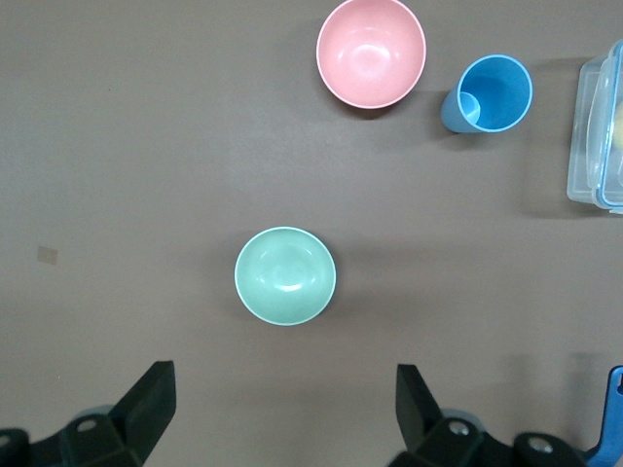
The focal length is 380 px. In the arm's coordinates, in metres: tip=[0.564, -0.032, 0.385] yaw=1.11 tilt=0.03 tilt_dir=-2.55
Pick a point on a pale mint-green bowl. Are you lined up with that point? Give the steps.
Pale mint-green bowl: pixel (284, 274)
Spot straight below the gripper: (311, 250)
Error right in the picture ≈ -0.040 m
Error up in the picture ≈ -0.037 m
Picture right, in the arm's axes = (cos(yaw), sin(yaw)) = (cos(1.11), sin(1.11)) = (0.445, 0.896)
Picture up, in the arm's axes = (-sin(yaw), cos(yaw)) = (-0.896, 0.445)
Move = error right · picture right + error up · picture up = -0.040 · (0.445, 0.896) + (-0.037) · (-0.896, 0.445) = (0.015, -0.052) m
Goal = tip + move = (0.564, -0.032) + (0.015, -0.052) = (0.579, -0.084) m
Distance to move = √(0.015² + (-0.052)²) = 0.054 m
Lined up (within 0.02 m)? 0.054 ≥ 0.02, so no
